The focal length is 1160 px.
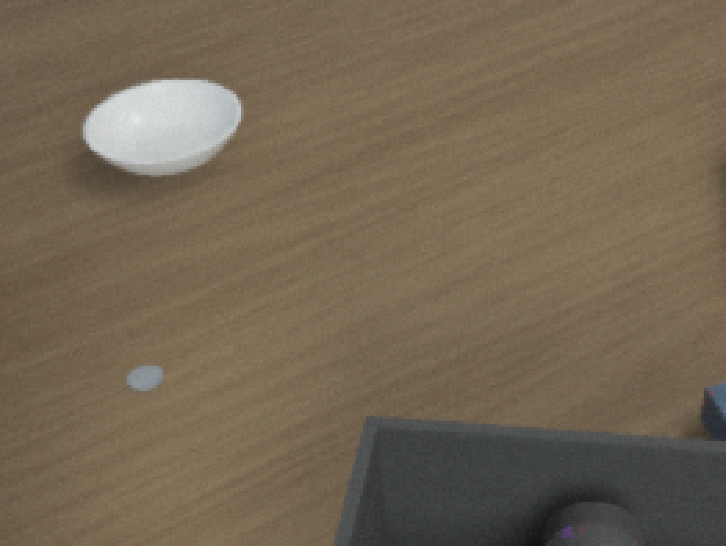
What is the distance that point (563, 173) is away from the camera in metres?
0.906

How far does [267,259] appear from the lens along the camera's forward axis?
0.849 m

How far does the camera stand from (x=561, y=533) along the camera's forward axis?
0.515m

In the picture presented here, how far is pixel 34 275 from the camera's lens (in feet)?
2.807

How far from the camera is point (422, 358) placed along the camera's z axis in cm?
75.2

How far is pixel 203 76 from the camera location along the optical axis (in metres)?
1.070
